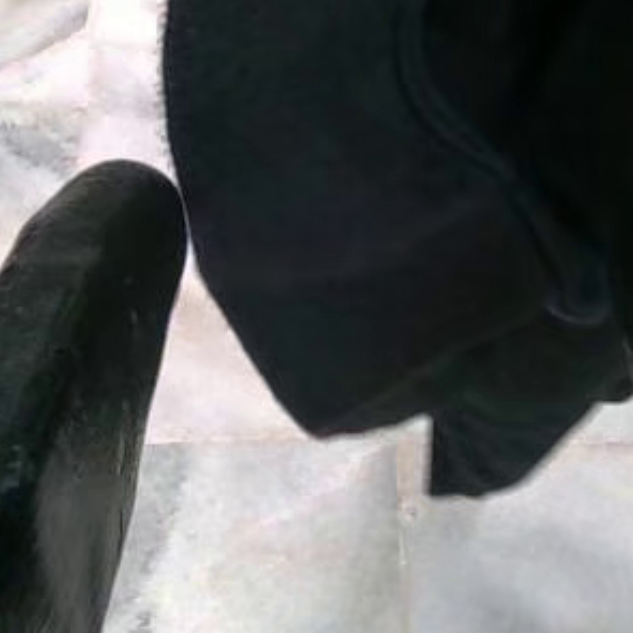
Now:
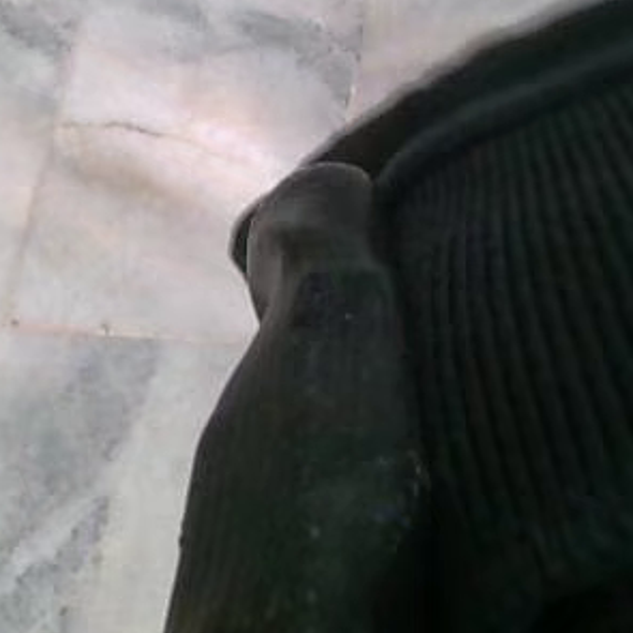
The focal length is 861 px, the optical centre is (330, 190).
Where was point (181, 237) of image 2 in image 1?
[198, 337]
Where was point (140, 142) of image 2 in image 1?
hidden
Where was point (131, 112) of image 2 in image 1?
hidden
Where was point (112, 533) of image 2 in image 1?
out of view
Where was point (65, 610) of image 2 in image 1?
out of view
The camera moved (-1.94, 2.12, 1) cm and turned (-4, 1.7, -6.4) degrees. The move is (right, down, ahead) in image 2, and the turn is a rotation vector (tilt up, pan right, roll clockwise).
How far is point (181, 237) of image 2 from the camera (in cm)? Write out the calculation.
Match in image 1: (198, 337)
Lens distortion: small
With the camera's turn undone = (198, 337) rotated by (4, -1.7, 6.4) degrees = (161, 260)
Shift in y = 260 - 237 = 23 px
Pixels from centre = 260 - 190 = 70 px
Depth = (focal length * move down - pixels from centre * move ahead) / shift = (861 * 2.12 - 70 * 1) / 23 = (1825.32 - 70) / 23 = 1755.32 / 23 = 76.3 cm
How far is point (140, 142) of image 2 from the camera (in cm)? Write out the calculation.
Match in image 1: hidden, so can't triangulate
Estimated depth ≈ 78.9 cm
